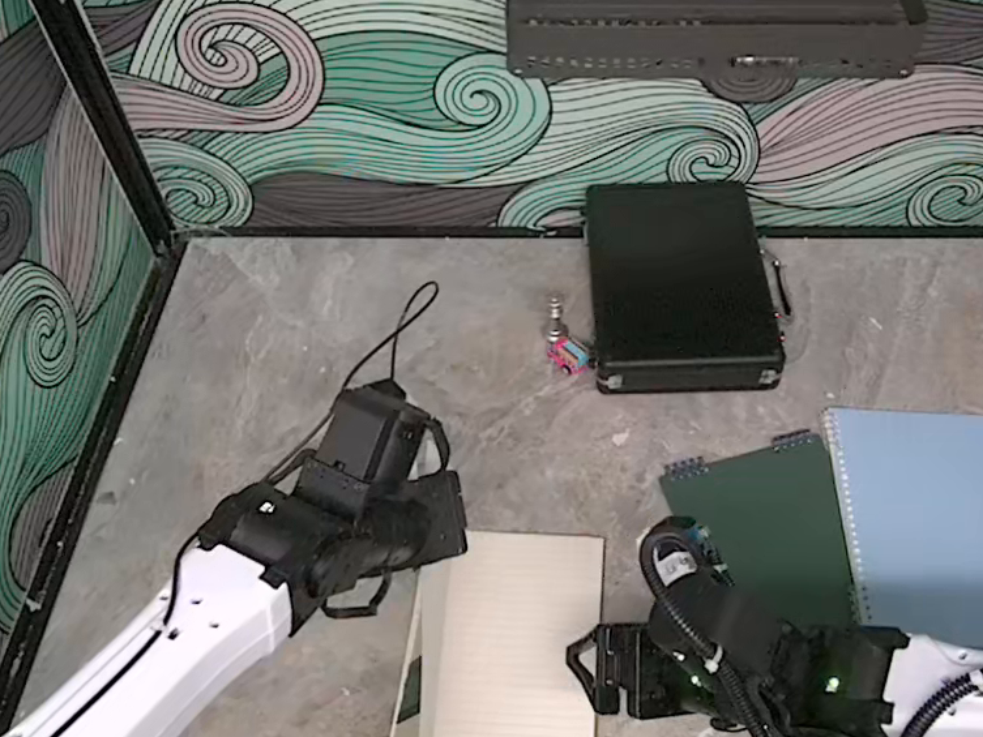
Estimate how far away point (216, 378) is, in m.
1.095
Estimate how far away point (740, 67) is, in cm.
92.6
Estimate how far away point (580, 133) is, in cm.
116.1
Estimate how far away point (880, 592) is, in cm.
91.0
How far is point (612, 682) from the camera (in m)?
0.712
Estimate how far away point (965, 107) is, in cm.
114.4
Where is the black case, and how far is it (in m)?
(678, 275), 1.118 m
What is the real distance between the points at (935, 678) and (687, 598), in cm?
15.7
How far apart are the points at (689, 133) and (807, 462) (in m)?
0.425
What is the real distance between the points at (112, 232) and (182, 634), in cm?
81.2
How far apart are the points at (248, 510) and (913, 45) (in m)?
0.725
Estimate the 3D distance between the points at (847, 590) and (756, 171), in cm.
54.6
